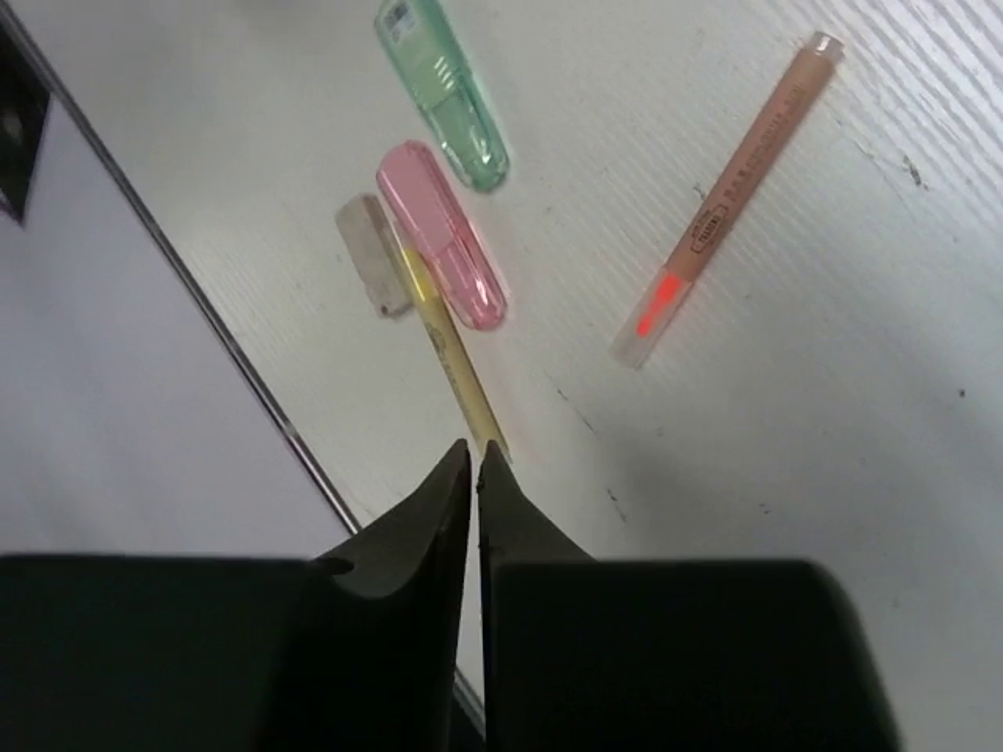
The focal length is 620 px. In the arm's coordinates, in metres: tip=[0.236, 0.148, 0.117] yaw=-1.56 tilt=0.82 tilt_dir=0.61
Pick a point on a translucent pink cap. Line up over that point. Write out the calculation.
Translucent pink cap: at (416, 188)
Spot straight below the gripper: (628, 372)
Offset right in the image ≈ -0.093 m
Offset up in the image ≈ 0.070 m
Image right, in the arm's axes = (cos(yaw), sin(yaw)) = (cos(-1.56), sin(-1.56)) = (0.011, -1.000)
Image up, in the arm's axes = (-sin(yaw), cos(yaw)) = (1.000, 0.011)
Move = offset right × image right + offset up × image up = -0.093 × (0.011, -1.000) + 0.070 × (1.000, 0.011) = (0.069, 0.094) m
Target = tip + move = (0.236, 0.148) + (0.069, 0.094) = (0.305, 0.242) m
Distance to move = √(0.069² + 0.094²) = 0.117 m
Lined up before the move (within 0.02 m)? 0.117 ≥ 0.02, so no
